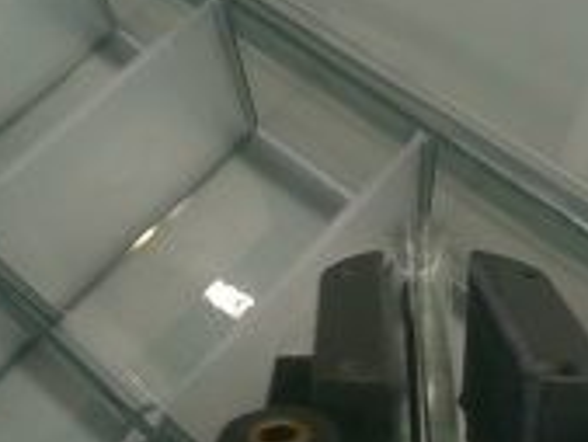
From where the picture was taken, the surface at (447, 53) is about 18.0 cm away.
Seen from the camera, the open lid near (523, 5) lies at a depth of 18.5 cm.
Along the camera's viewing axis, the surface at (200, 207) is 16.9 cm out.
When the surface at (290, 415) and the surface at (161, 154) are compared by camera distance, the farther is the surface at (161, 154).
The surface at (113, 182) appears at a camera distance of 14.9 cm.
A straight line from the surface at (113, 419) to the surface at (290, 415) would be 8.7 cm long.
